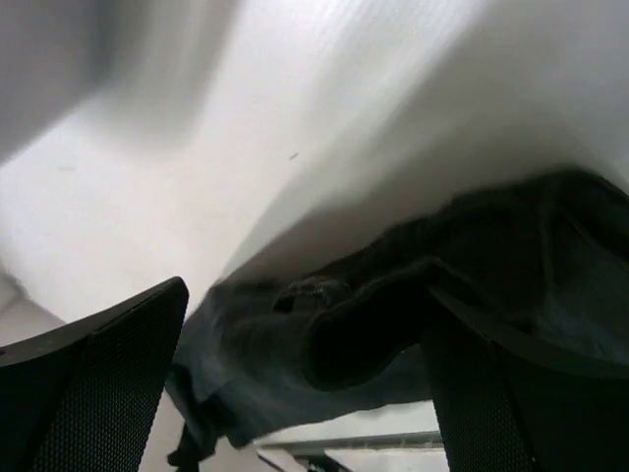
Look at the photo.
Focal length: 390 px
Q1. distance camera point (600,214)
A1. Maybe 161 mm.

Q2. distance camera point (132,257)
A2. Maybe 436 mm.

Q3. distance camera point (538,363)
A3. Maybe 71 mm.

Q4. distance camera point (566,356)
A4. Maybe 78 mm.

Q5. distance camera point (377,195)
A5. Maybe 219 mm.

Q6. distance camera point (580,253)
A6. Maybe 169 mm.

